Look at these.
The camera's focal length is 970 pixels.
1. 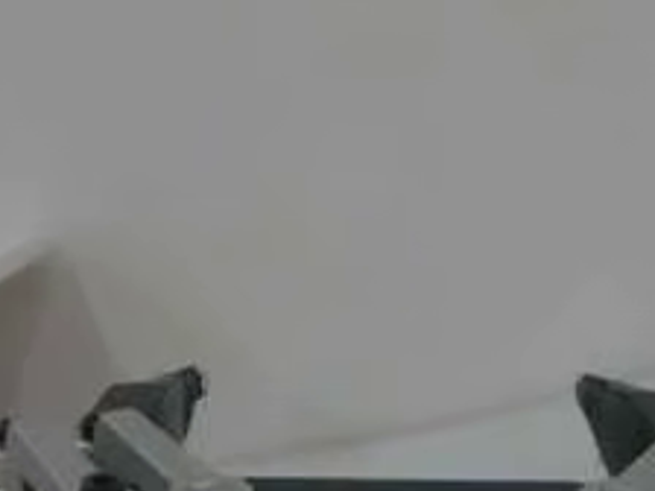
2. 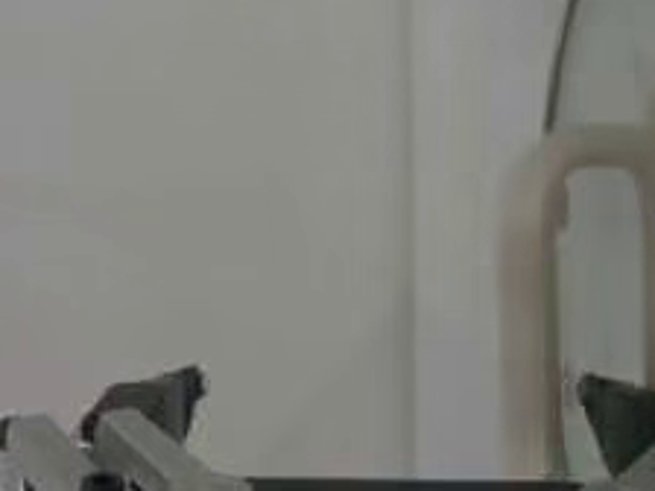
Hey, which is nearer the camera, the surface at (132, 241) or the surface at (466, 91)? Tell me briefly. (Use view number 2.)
The surface at (466, 91).
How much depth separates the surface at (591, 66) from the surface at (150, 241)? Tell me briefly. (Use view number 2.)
I'd say 8.7 inches.
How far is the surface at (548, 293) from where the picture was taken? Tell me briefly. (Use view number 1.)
Close to 27.7 inches.
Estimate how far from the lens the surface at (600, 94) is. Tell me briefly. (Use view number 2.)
Maybe 12.0 inches.
